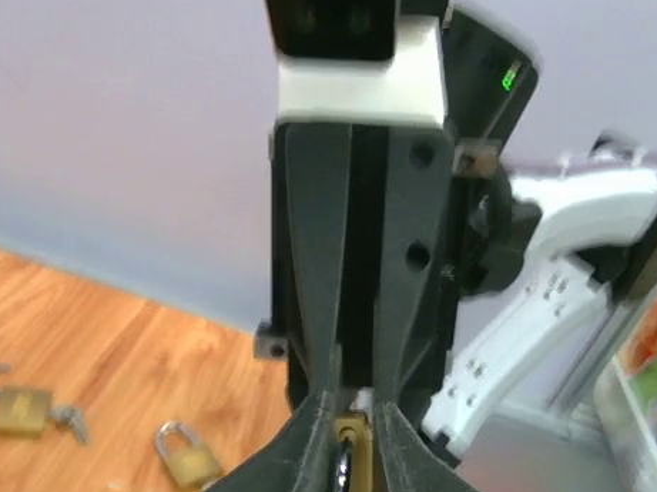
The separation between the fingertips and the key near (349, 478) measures 0.019 metres.
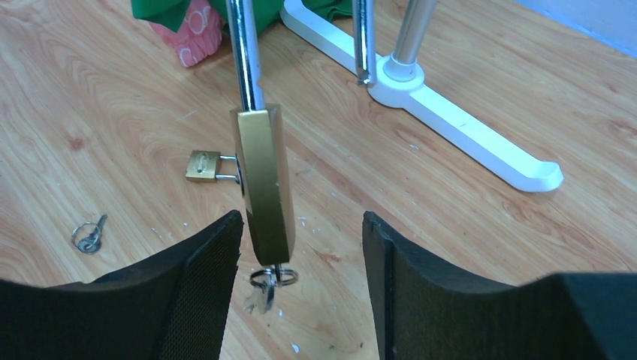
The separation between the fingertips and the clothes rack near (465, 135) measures 0.235 metres.
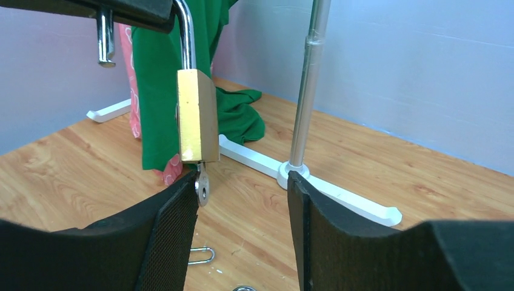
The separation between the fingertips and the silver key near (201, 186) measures 0.026 metres.
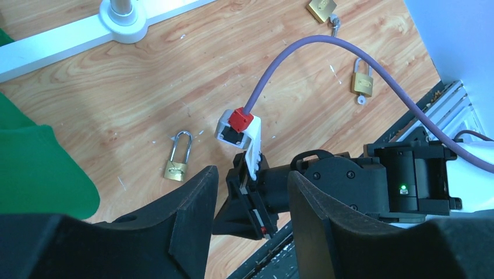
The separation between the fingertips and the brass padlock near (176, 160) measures 0.250 metres.
